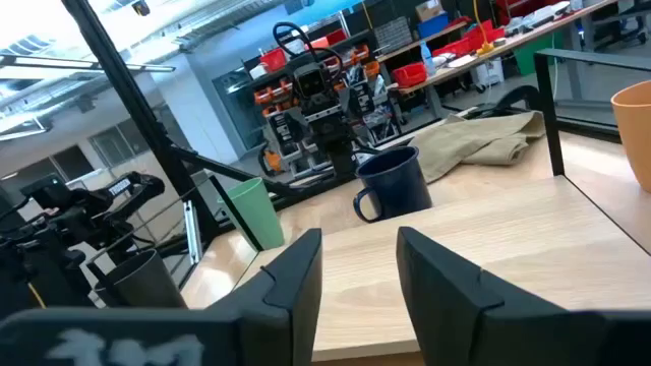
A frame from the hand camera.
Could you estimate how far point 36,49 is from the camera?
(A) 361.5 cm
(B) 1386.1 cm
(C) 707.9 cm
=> A
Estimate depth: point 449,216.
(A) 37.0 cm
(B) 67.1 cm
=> A
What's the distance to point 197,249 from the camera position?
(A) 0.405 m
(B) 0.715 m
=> B
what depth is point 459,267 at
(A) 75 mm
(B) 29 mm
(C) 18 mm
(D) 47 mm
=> A
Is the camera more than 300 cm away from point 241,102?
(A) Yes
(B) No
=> A
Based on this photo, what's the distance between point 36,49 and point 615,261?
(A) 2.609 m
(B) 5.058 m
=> B
